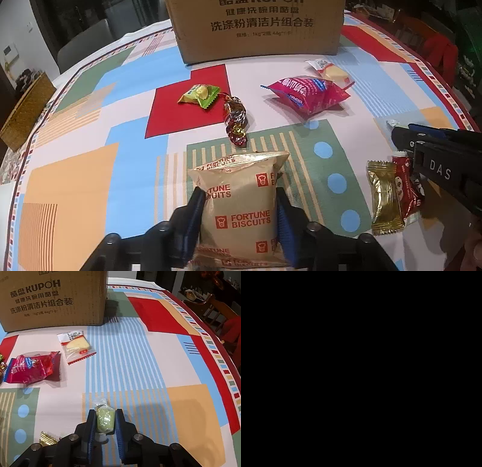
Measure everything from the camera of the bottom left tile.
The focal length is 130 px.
Question: What's the depth of the green candy @ (104, 418) in this frame?
Answer: around 11.2 cm

Question: From this vantage point, how far off is pixel (51, 394)?
Answer: around 13.0 cm

Question: depth of pixel (100, 463)
Answer: around 9.3 cm

Question: is the camera less than 7 cm away from pixel (17, 354)
Answer: no

Question: Identify whichever of pixel (95, 310) and pixel (155, 329) lies farther from the camera.
Answer: pixel (155, 329)

